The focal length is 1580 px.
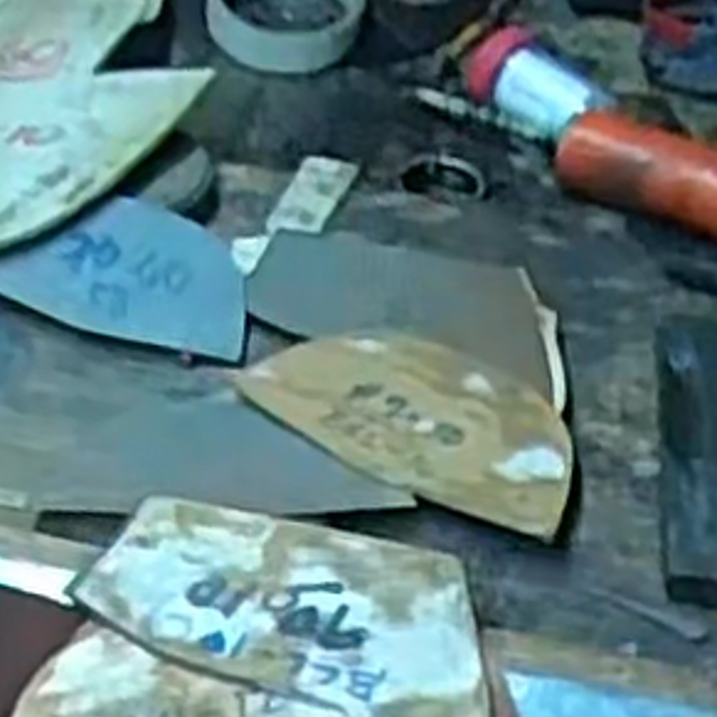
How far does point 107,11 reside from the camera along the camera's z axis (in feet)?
2.55

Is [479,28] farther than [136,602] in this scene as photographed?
Yes

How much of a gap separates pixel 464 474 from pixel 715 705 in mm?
135

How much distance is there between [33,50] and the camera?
30.11 inches

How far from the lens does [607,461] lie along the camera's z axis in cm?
62.8

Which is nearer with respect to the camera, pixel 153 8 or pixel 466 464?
pixel 466 464

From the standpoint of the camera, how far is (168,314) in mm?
665

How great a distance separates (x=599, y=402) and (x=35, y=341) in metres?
0.23

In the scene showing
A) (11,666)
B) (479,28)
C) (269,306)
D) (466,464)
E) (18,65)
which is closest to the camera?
(11,666)

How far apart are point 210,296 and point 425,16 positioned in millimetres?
295

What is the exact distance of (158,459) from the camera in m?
0.60

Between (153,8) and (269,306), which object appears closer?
(269,306)

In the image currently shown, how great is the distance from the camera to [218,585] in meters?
0.52

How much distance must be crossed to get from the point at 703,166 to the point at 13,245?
0.32 metres

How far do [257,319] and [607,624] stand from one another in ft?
0.66

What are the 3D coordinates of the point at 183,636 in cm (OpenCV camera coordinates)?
(-5.6, 9.0, 50.6)

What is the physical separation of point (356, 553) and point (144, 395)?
0.497ft

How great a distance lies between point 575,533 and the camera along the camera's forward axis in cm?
59.1

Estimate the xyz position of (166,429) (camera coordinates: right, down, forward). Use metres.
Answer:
(-0.076, 0.028, 0.623)

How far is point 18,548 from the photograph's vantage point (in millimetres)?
548

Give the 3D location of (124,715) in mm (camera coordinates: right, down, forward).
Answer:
(-73, 111, 485)

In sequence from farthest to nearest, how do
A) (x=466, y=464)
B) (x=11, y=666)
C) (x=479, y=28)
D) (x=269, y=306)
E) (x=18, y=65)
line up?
(x=479, y=28) → (x=18, y=65) → (x=269, y=306) → (x=466, y=464) → (x=11, y=666)

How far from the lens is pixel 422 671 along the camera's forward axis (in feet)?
1.61
